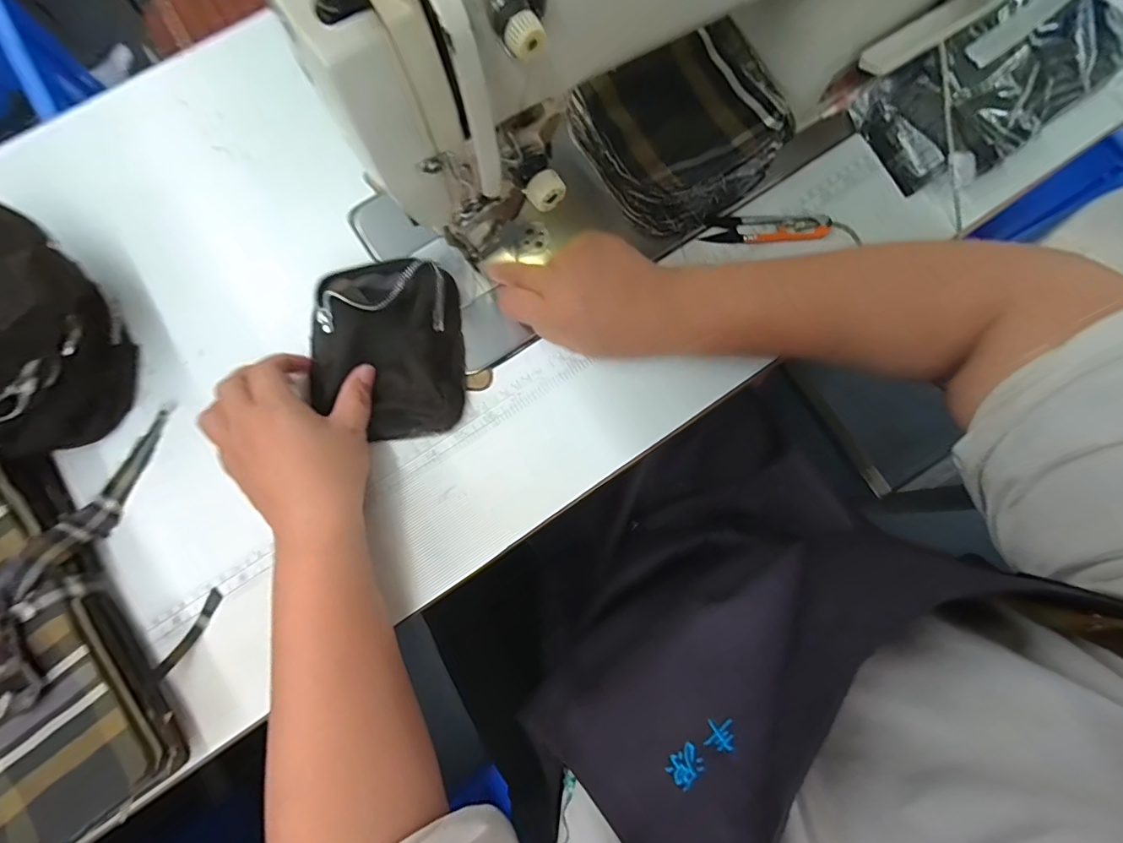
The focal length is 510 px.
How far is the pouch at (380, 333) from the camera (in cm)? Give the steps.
Endpoints: (387, 260), (387, 440)
Actual span ≈ 13.4 cm
Span in the image = 440 - 260 = 180 px
Distance = focal length * actual span / span in the image = 510 * 13.4 / 180 = 38.0 cm
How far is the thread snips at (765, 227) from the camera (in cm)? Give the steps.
Endpoints: (708, 230), (832, 229)
Actual span ≈ 9.8 cm
Span in the image = sqrt((832 - 708)^2 + (230 - 229)^2) = 124 px
Distance = focal length * actual span / span in the image = 510 * 9.8 / 124 = 40.3 cm
